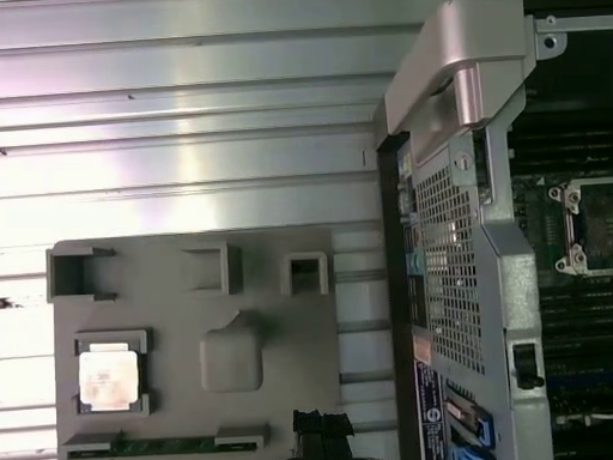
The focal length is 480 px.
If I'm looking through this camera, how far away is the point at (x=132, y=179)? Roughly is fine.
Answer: Roughly 15 inches.
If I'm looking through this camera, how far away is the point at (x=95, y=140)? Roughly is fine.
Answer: Roughly 15 inches.
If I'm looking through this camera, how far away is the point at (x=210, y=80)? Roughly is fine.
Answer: Roughly 15 inches.
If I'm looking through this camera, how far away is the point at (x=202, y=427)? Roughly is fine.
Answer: Roughly 14 inches.
